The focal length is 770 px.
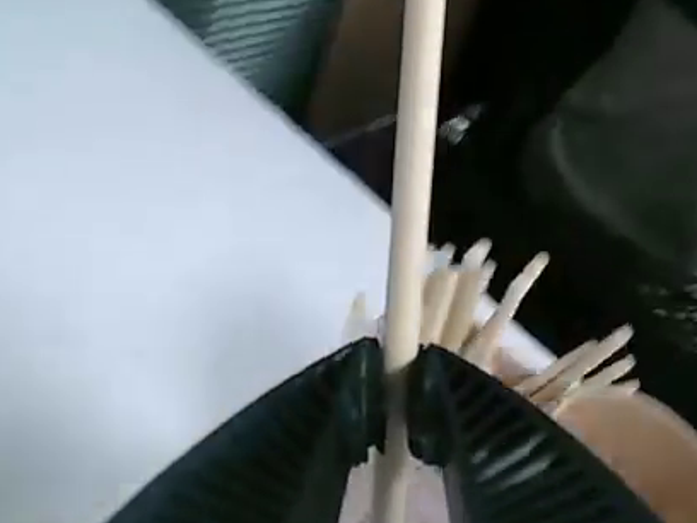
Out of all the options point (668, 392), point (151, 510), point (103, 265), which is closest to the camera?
point (151, 510)

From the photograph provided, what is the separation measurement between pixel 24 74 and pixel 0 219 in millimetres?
144

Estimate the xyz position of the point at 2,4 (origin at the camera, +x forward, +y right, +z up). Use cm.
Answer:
(60.7, -25.7, 19.3)

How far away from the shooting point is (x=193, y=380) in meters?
0.437

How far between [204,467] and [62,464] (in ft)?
1.001

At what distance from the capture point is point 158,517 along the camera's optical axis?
3.75 inches

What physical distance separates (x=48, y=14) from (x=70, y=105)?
0.111 meters

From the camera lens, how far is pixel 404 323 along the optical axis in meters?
0.140

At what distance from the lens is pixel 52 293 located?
0.443 meters

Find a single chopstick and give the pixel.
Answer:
[422, 84]

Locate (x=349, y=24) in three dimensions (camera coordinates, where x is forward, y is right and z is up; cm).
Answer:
(137.3, 0.1, 42.3)

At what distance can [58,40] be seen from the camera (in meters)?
0.603

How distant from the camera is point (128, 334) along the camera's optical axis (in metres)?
0.443

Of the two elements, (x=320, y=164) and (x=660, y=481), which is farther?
(x=320, y=164)

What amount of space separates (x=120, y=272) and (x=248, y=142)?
17.5cm

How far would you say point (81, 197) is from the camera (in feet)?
1.646

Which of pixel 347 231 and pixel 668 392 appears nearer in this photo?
pixel 347 231

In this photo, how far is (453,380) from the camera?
12.7cm
